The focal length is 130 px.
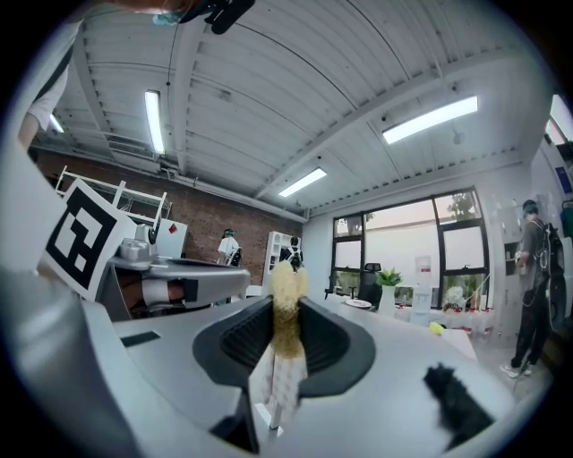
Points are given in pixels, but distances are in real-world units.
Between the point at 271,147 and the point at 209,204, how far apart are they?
2249 mm

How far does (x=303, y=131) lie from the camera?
1.792 m

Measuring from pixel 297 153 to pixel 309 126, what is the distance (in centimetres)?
61.0

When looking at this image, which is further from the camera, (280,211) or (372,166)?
(280,211)

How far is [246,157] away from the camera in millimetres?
2498

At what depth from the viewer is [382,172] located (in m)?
2.334

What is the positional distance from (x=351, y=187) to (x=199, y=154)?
359.4cm

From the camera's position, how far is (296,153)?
2288mm

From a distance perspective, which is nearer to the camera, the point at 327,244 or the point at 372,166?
the point at 372,166

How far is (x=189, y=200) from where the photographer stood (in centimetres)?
296.4

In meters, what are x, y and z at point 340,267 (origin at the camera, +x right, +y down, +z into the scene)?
(1.514, 1.078, 3.728)

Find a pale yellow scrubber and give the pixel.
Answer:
(286, 288)

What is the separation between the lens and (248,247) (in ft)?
12.368

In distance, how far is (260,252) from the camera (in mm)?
3950

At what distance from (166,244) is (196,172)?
203.1cm

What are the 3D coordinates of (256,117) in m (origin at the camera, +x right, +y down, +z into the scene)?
(-0.474, -1.653, 1.609)

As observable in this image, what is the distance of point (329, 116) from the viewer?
4.892ft

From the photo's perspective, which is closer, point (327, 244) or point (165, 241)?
point (165, 241)
